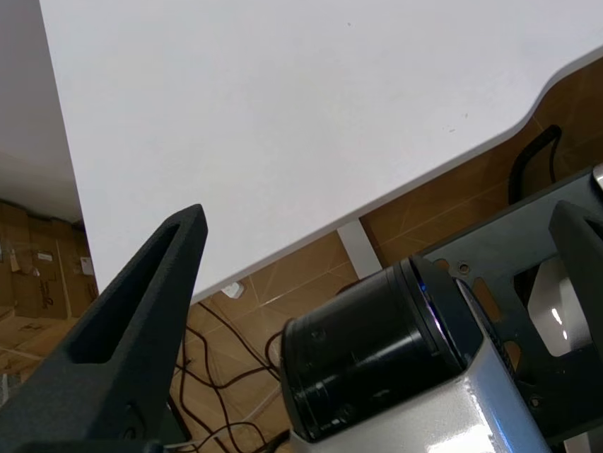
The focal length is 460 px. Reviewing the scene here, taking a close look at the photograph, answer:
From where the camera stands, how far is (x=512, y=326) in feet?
0.98

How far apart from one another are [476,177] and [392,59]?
0.68 m

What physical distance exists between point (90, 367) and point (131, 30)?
535mm

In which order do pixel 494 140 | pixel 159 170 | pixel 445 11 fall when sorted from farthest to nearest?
1. pixel 159 170
2. pixel 445 11
3. pixel 494 140

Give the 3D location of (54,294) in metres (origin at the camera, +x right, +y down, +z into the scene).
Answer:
(-0.646, 0.181, 1.268)

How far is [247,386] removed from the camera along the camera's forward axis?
3.756 feet

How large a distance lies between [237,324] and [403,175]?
3.018 feet

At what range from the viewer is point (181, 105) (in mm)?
473

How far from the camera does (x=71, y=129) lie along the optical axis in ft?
1.73

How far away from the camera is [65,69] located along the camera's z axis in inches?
21.96

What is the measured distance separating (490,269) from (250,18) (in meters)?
0.34

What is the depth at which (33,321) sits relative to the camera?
47.15 inches

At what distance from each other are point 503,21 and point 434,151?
0.402ft

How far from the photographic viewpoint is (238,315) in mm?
1193

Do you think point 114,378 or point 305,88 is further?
point 305,88

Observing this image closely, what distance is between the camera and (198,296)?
41.4 cm

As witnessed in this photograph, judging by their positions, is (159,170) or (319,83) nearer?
(319,83)

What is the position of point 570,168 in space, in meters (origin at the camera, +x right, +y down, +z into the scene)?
(0.553, -0.121, 0.883)

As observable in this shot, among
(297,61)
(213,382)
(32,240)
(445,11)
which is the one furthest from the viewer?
(32,240)

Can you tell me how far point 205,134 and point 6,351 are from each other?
118.3 centimetres

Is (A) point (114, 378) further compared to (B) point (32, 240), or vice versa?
(B) point (32, 240)

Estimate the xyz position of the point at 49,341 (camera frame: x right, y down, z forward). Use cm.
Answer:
(-70.3, 32.5, 135.2)

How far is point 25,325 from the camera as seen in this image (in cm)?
120.2
